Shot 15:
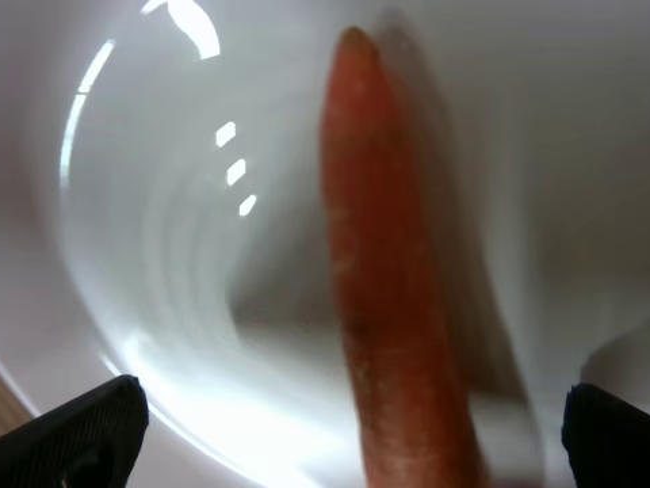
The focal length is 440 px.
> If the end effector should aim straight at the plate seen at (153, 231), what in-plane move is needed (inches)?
1.8 in to the left / 1.2 in up
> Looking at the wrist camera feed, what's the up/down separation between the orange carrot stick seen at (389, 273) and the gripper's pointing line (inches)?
1.1 in up
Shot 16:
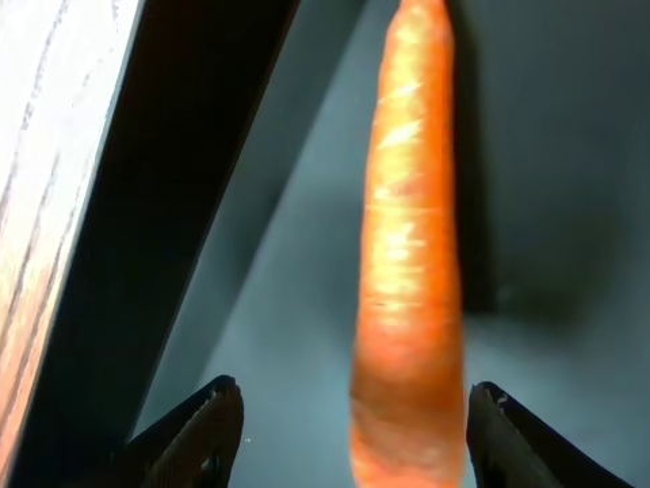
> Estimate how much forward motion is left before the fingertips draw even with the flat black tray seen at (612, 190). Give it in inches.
1.1 in
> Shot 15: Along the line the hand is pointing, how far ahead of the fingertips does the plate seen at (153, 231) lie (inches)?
0.9 in
